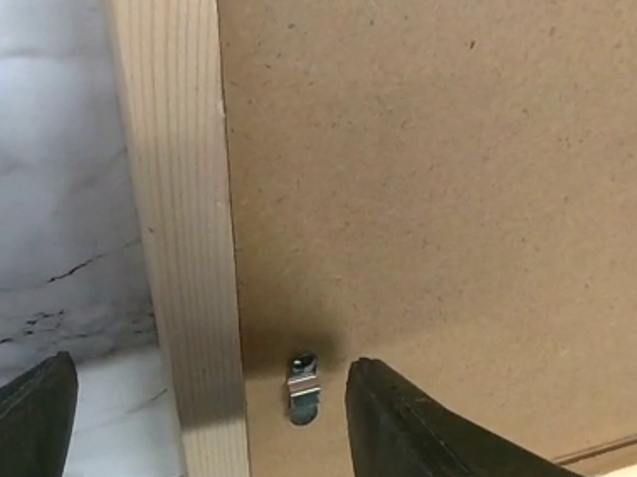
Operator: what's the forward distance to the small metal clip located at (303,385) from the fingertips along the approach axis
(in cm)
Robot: 0.8 centimetres
